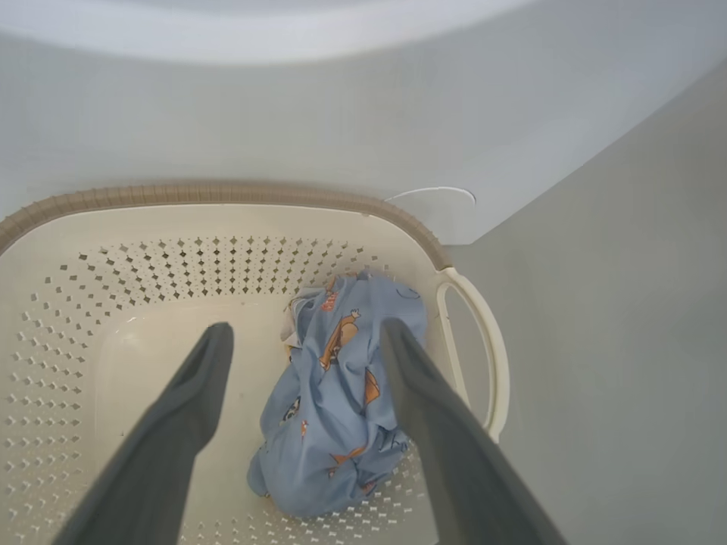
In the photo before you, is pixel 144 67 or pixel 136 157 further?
pixel 136 157

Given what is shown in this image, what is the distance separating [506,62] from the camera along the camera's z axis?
0.185 meters

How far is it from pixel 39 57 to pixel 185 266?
17.5cm

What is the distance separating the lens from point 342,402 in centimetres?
23.1

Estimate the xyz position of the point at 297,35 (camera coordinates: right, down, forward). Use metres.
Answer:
(-0.026, -0.096, 0.146)

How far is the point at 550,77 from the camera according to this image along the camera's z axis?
202 millimetres

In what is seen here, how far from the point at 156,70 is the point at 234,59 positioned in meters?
0.033

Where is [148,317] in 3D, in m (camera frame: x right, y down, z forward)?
(-0.189, 0.040, 0.308)

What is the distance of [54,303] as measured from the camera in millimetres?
213

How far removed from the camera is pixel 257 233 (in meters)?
0.265

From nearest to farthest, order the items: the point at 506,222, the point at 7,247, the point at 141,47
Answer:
the point at 141,47 < the point at 7,247 < the point at 506,222

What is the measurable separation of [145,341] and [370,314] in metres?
0.206

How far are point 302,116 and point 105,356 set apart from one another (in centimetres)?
24.9

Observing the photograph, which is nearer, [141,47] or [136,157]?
[141,47]

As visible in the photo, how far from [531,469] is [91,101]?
1.516 feet

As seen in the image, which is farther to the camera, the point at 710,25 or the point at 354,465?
the point at 354,465

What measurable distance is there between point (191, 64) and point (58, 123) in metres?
0.072

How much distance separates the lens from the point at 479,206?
34.7cm

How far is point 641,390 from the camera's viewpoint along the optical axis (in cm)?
48.4

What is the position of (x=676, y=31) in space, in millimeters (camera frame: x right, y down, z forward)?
(149, -115, 187)

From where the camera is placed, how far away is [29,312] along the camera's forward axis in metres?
0.194

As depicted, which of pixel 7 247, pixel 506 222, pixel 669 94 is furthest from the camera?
pixel 506 222

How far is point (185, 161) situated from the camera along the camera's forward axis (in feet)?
0.662
